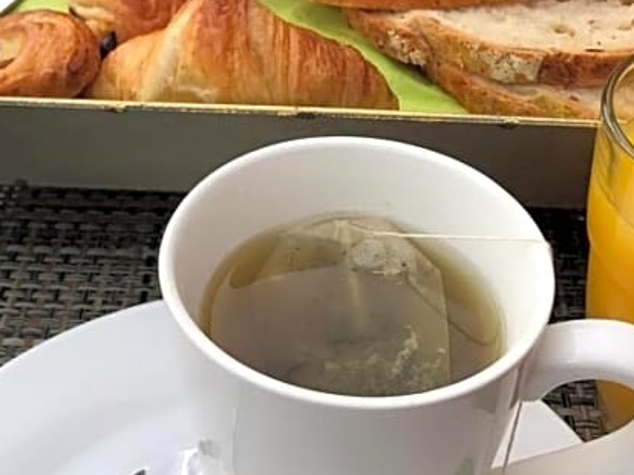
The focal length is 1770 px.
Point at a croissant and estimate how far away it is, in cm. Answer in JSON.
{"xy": [238, 58], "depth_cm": 51.4}
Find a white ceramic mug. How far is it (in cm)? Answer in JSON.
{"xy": [389, 455], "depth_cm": 38.0}
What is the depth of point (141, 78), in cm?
52.5
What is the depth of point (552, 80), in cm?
55.5
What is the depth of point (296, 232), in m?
0.427
